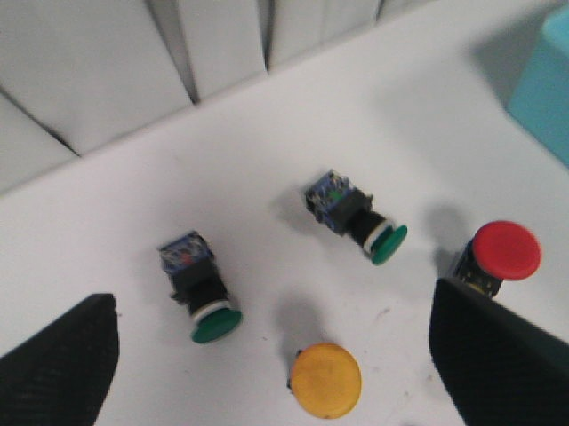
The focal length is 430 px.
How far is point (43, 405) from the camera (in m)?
0.071
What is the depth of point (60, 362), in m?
0.077
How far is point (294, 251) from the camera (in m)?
0.350
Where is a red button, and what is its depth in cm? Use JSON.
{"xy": [507, 250], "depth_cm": 26.6}
